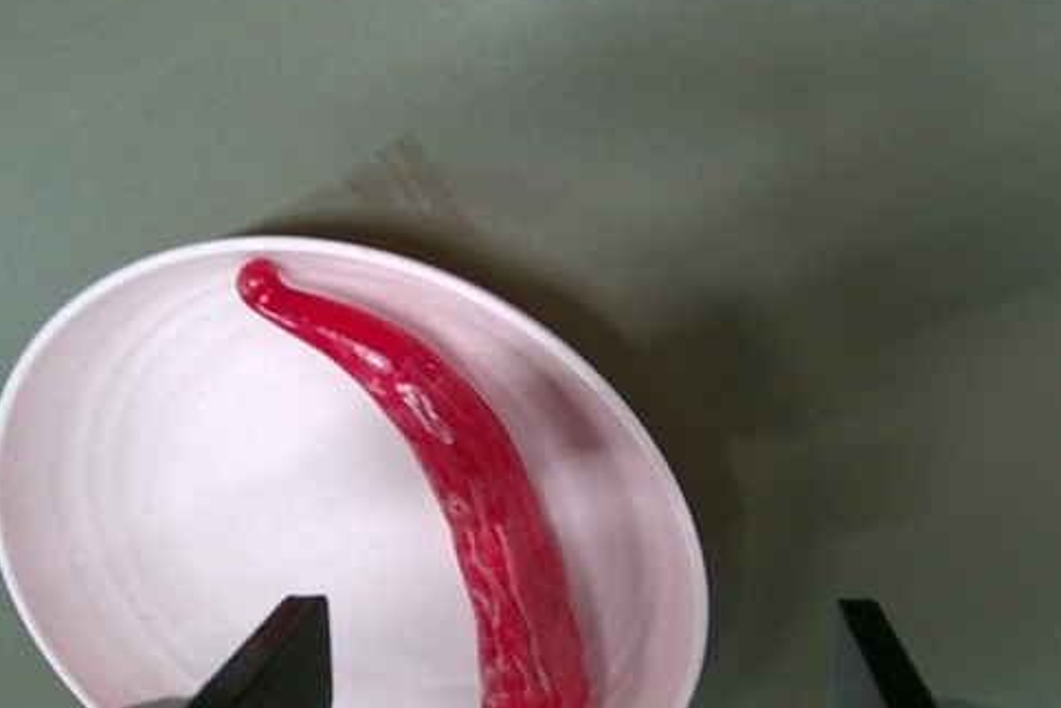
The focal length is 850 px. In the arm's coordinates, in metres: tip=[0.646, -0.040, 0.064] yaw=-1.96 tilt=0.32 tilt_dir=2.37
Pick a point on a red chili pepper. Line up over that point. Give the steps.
Red chili pepper: pixel (466, 495)
Going straight down, the gripper lands at: (625, 456)
Offset right in the image ≈ -0.037 m
Offset up in the image ≈ -0.003 m
Image right, in the arm's axes = (cos(yaw), sin(yaw)) = (cos(-1.96), sin(-1.96)) = (-0.379, -0.925)
Image up, in the arm's axes = (-sin(yaw), cos(yaw)) = (0.925, -0.379)
Move = offset right × image right + offset up × image up = -0.037 × (-0.379, -0.925) + (-0.003) × (0.925, -0.379) = (0.011, 0.035) m
Target = tip + move = (0.646, -0.040) + (0.011, 0.035) = (0.657, -0.005) m
Distance to move = √(0.011² + 0.035²) = 0.037 m
Lined up already (within 0.02 m)? 0.037 ≥ 0.02, so no
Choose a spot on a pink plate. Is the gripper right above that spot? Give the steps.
Pink plate: pixel (150, 465)
Going straight down, the gripper lands at: (625, 456)
Offset right in the image ≈ -0.138 m
Offset up in the image ≈ -0.013 m
Image right, in the arm's axes = (cos(yaw), sin(yaw)) = (cos(-1.96), sin(-1.96)) = (-0.379, -0.925)
Image up, in the arm's axes = (-sin(yaw), cos(yaw)) = (0.925, -0.379)
Move = offset right × image right + offset up × image up = -0.138 × (-0.379, -0.925) + (-0.013) × (0.925, -0.379) = (0.040, 0.133) m
Target = tip + move = (0.646, -0.040) + (0.040, 0.133) = (0.686, 0.093) m
Distance to move = √(0.040² + 0.133²) = 0.139 m
Lined up (within 0.02 m)? 0.139 ≥ 0.02, so no
